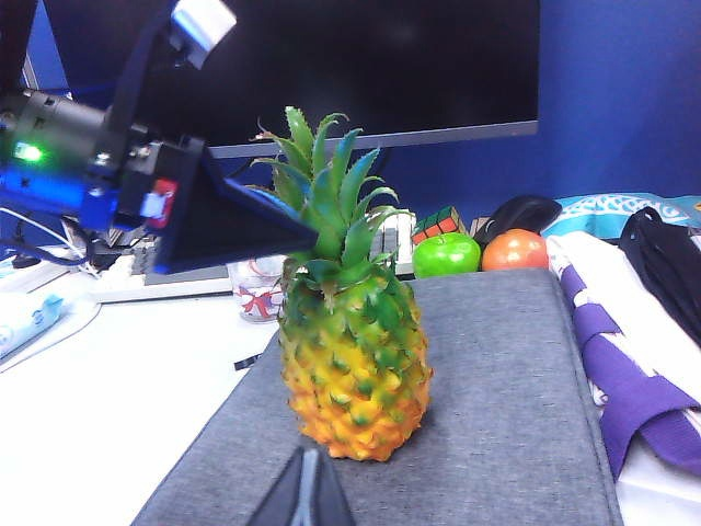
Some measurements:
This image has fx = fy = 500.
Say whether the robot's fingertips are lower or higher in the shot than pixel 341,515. higher
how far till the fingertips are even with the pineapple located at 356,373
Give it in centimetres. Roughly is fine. approx. 15 centimetres
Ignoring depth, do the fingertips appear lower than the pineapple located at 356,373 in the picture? yes
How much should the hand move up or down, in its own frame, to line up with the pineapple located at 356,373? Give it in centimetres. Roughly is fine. down 12 centimetres
